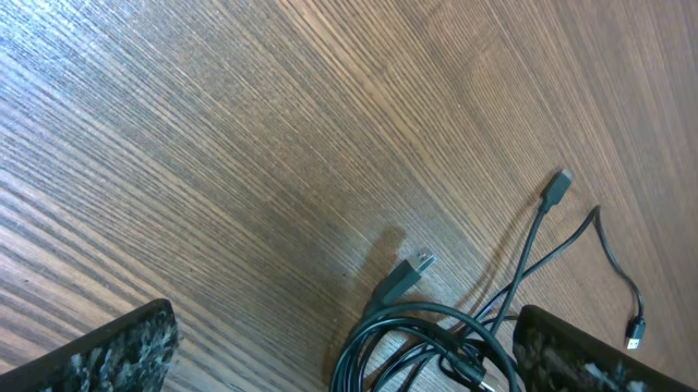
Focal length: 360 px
In the photo, the small plug at pixel (x=636, y=326) is found to the right of the gripper.
To aim directly at the small plug at pixel (x=636, y=326), the end effector must shift, in its own camera frame, down.
